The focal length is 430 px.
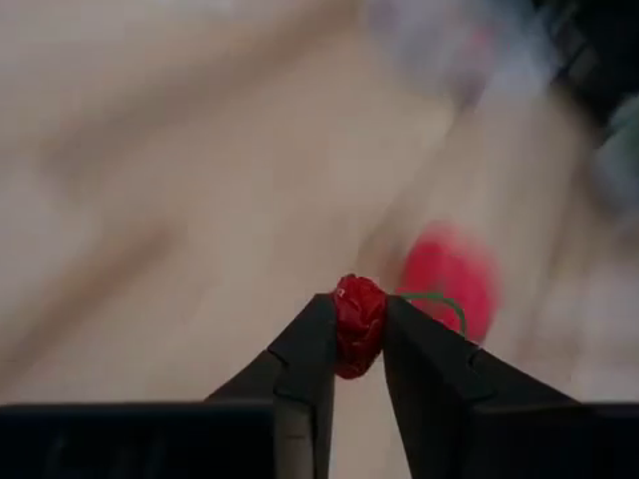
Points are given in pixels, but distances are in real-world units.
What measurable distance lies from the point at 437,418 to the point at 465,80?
1.394 feet

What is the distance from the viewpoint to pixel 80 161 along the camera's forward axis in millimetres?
185

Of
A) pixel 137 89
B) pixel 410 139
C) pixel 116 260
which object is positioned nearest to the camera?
pixel 116 260

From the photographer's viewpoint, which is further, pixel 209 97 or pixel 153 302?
pixel 209 97

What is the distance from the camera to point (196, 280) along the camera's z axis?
19.1 centimetres

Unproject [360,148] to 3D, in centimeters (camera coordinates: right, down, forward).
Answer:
(2.7, -6.2, 29.3)

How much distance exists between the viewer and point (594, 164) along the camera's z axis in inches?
20.83

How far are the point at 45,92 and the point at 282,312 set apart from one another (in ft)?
0.48

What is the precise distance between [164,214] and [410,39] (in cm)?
31.2

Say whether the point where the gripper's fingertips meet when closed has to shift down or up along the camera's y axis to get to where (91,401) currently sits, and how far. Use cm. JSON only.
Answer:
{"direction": "down", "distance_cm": 3.7}

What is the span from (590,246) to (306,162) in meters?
0.33

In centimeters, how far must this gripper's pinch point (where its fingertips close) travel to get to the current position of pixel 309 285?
11.5

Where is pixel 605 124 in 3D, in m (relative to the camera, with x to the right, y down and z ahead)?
(0.366, -0.147, 0.549)

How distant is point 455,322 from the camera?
0.21 metres

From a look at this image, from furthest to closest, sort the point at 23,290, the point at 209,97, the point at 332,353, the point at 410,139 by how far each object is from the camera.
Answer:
the point at 410,139 → the point at 209,97 → the point at 23,290 → the point at 332,353

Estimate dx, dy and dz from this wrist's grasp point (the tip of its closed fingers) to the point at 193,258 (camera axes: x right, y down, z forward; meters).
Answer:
(-0.067, -0.011, 0.085)

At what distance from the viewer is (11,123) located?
17.6 cm

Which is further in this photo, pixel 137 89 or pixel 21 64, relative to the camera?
pixel 137 89

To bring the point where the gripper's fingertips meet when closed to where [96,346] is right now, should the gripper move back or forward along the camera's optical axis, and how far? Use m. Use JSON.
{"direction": "forward", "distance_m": 0.049}

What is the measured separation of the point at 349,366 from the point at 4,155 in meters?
0.16

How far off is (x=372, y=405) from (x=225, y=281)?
3.72 inches

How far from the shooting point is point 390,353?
0.307 ft

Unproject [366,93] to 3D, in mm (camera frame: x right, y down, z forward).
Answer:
(36, -110, 326)

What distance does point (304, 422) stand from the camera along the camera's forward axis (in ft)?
0.16

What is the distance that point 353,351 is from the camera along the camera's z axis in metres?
0.10

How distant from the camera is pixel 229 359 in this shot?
184 mm

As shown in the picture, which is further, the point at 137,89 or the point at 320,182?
the point at 320,182
